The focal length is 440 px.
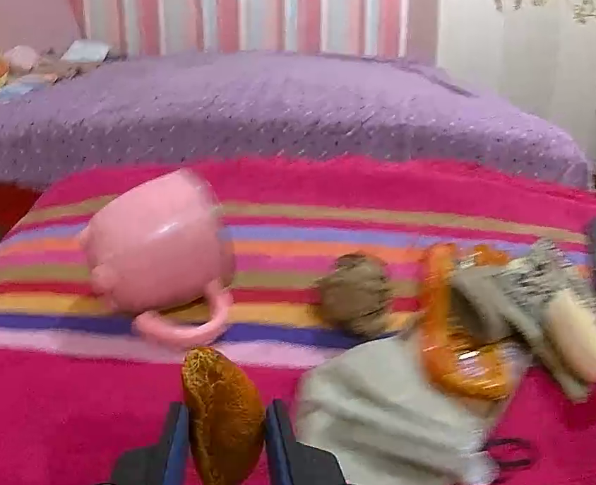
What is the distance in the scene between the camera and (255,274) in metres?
0.293

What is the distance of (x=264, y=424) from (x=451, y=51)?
248.8 cm

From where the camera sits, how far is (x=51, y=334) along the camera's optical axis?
224 millimetres

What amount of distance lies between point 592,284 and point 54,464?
41.2 centimetres

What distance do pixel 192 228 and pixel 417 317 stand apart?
5.69 inches

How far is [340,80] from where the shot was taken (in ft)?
4.425

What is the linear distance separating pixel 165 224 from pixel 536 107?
2700 mm

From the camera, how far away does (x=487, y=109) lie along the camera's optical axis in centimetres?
119.1

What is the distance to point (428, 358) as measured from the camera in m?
0.231

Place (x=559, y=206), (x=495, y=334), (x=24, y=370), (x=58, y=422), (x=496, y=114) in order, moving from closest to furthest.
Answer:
(x=58, y=422) → (x=24, y=370) → (x=495, y=334) → (x=559, y=206) → (x=496, y=114)

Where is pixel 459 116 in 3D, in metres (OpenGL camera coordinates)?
(0.413, 0.325, -1.024)

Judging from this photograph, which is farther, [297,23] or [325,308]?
[297,23]

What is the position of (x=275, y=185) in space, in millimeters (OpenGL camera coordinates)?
(-19, 52, -399)

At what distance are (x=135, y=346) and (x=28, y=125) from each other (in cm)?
100.3

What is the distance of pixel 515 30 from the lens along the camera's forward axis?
207.2cm

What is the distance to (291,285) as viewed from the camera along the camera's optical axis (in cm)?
28.7

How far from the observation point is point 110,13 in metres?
2.499

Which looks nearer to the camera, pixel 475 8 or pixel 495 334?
pixel 495 334

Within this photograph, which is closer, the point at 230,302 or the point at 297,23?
the point at 230,302

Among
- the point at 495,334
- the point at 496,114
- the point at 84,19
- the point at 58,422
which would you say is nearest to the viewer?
the point at 58,422

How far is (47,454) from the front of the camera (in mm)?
155

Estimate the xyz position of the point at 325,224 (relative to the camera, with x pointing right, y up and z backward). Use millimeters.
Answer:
(22, 15, -354)

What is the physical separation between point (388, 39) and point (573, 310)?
289.3cm
